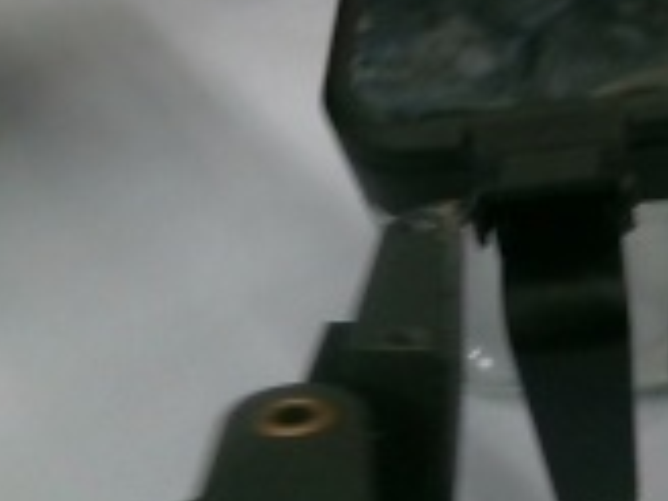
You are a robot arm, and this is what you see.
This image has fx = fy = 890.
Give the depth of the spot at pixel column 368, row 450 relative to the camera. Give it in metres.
Approx. 0.07 m
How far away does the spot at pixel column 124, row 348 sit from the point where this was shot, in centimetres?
Approx. 24 cm
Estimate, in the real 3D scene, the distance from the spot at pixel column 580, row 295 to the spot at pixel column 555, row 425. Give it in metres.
Approx. 0.02 m
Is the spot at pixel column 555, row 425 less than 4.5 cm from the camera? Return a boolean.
False
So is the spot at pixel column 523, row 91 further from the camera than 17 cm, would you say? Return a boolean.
False
